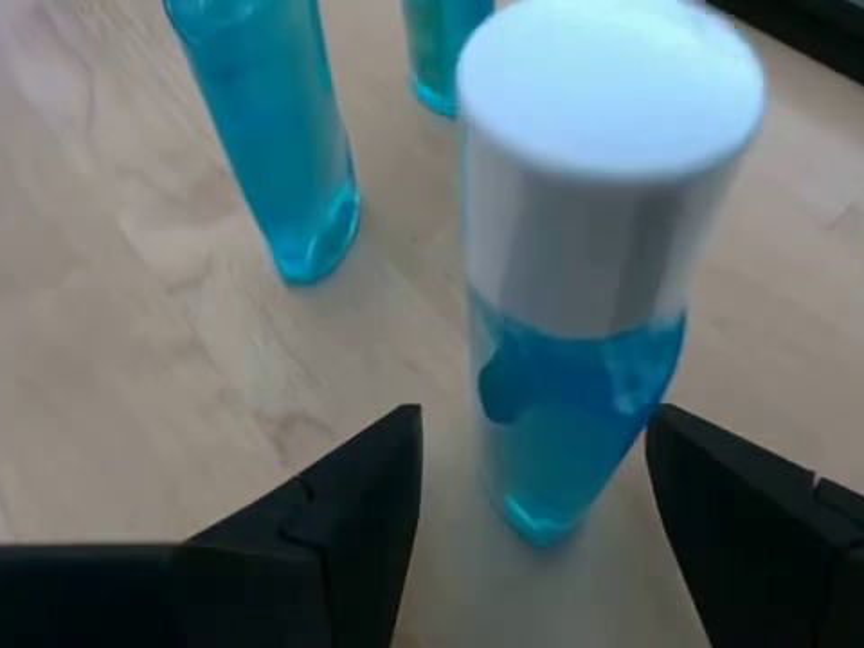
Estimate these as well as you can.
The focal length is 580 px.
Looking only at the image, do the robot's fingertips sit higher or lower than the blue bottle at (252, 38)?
lower

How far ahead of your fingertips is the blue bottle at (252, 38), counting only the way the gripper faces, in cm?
0.9

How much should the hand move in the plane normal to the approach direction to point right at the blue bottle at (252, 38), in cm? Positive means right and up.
-4.8, 6.7

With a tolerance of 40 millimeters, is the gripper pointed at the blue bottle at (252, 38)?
nope

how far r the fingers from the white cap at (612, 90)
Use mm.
72

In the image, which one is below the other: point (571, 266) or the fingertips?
the fingertips

